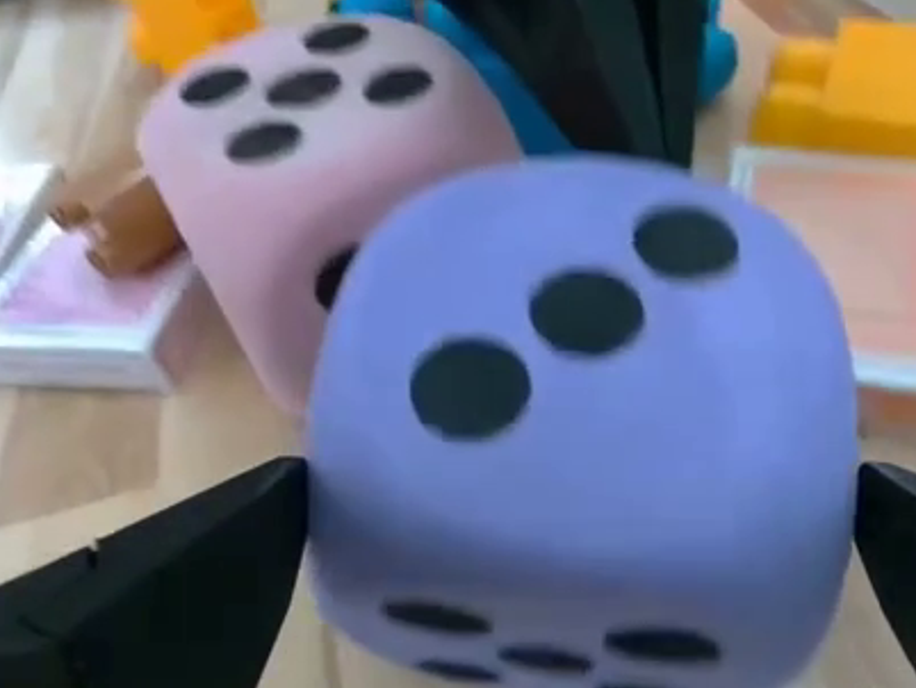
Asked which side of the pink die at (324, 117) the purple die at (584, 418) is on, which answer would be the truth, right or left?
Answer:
right
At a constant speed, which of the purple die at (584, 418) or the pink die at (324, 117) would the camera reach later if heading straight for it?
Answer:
the pink die
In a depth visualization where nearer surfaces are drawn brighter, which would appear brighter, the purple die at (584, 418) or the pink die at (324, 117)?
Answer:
the purple die
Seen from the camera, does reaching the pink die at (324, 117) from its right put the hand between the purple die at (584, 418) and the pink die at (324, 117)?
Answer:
yes
